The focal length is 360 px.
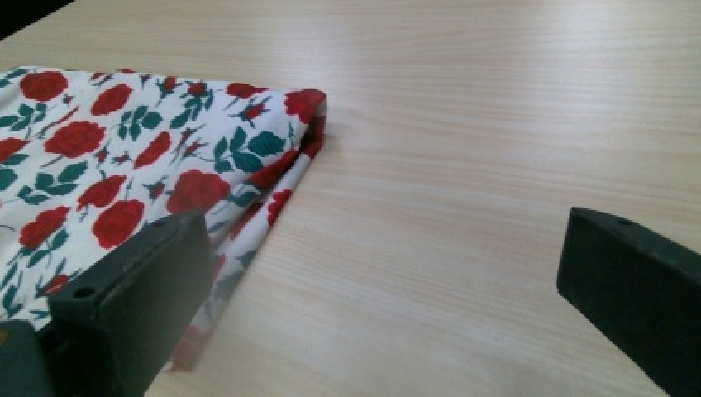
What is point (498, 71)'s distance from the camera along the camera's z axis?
23.8cm

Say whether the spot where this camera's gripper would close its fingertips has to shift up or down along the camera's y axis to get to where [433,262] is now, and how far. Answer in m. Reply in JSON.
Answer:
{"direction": "down", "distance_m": 0.022}

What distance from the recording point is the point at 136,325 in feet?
0.210

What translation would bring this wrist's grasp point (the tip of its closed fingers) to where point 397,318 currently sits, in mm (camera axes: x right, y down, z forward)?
(10, 42, 31)

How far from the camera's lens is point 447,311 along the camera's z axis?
0.142 m

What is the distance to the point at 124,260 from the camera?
2.63 inches

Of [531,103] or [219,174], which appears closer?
[219,174]

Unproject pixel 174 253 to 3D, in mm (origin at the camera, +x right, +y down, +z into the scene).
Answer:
(-37, 12, 77)

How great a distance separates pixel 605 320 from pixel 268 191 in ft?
0.513

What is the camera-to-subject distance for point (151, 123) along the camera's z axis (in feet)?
0.835

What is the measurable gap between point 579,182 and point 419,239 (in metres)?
0.081

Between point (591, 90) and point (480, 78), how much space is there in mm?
64

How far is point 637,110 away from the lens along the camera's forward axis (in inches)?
7.58

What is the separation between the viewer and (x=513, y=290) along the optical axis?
0.465 ft

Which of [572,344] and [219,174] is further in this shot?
[219,174]

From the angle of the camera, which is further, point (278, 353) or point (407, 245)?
point (407, 245)

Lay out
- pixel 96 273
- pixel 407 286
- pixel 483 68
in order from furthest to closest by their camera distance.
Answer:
pixel 483 68
pixel 407 286
pixel 96 273

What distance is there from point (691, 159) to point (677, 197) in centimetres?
2.7

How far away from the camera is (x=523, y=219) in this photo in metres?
0.162

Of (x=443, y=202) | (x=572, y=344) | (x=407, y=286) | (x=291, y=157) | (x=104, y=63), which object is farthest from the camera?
(x=104, y=63)

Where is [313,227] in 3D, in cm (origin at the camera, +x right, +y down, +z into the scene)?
(-1.8, 1.5, 18.2)

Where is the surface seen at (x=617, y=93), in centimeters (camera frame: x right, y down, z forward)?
(15.3, -5.9, 20.4)

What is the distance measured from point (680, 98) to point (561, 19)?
11.1 cm

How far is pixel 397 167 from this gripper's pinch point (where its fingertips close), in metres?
0.090

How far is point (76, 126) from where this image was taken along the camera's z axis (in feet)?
0.857

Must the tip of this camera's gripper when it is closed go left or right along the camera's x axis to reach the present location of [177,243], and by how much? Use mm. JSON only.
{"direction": "left", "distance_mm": 46}

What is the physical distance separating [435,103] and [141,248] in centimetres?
19.7
